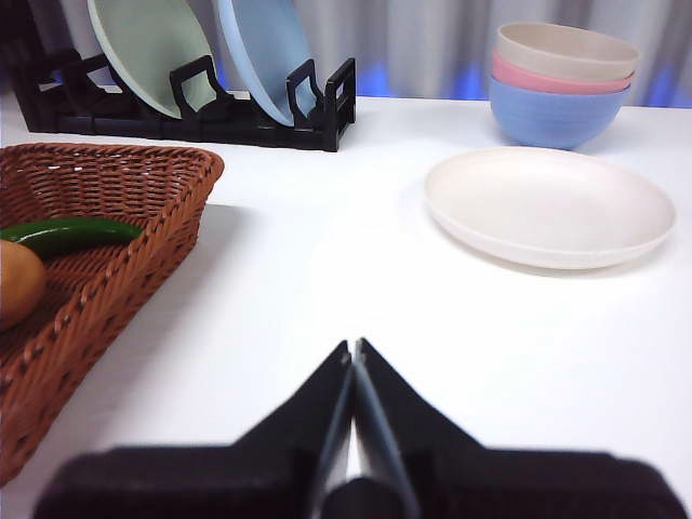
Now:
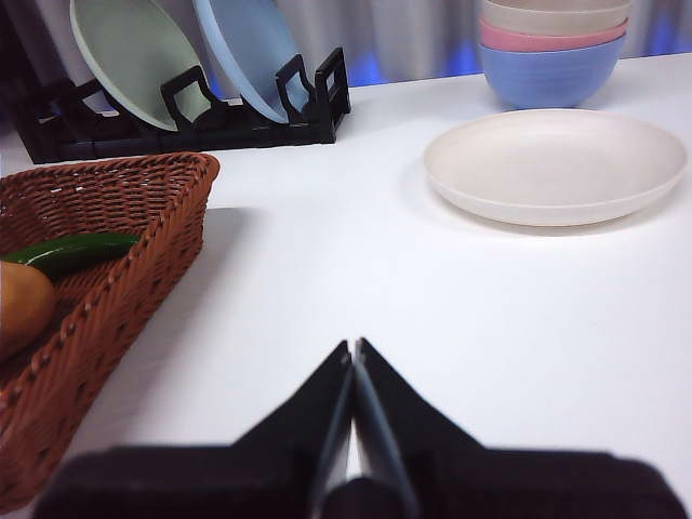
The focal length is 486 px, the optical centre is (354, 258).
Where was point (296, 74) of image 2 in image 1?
[307, 78]
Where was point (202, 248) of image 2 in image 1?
[196, 244]
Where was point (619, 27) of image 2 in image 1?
[625, 79]
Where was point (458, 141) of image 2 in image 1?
[459, 168]
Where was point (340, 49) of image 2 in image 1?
[352, 59]
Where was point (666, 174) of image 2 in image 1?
[654, 230]
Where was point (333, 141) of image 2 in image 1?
[336, 149]
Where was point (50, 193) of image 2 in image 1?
[47, 169]
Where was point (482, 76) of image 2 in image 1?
[487, 103]
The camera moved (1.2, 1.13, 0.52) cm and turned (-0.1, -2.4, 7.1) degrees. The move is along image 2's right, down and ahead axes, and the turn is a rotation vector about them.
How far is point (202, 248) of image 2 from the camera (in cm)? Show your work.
Same point in image 1: (196, 244)
Lens distortion: small
With the camera's turn undone = (196, 244) rotated by (0.1, 2.4, -7.1) degrees = (218, 261)
Parallax in x = 218 - 202 = 16 px
Pixels from centre = 218 - 354 = -136 px
Depth = (focal length × move right - pixels from centre × move ahead) / parallax = (486 × 1.2 - (-136) × 0.52) / 16 = (583.2 - (-70.72)) / 16 = 653.92 / 16 = 40.9 cm
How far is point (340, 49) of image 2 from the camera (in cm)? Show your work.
Same point in image 1: (352, 59)
Lens distortion: small
With the camera's turn undone = (352, 59) rotated by (0.1, 2.4, -7.1) degrees = (348, 59)
Parallax in y = 59 - 49 = 10 px
Pixels from centre = 59 - 258 = -199 px
Depth = (focal length × move down - pixels from centre × move ahead) / parallax = (486 × 1.13 - (-199) × 0.52) / 10 = (549.18 - (-103.48)) / 10 = 652.66 / 10 = 65.3 cm
